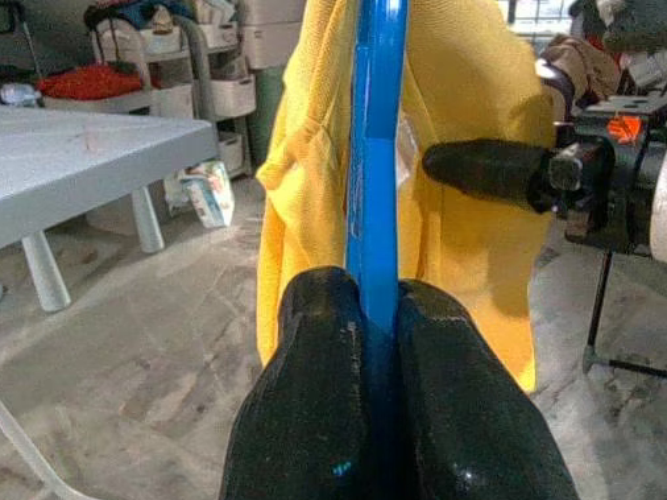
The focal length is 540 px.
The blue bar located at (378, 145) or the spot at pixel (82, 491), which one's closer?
blue bar located at (378, 145)
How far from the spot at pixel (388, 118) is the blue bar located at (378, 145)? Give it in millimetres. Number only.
5
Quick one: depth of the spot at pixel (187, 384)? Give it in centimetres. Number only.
124.0
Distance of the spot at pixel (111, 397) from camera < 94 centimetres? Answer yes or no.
No.
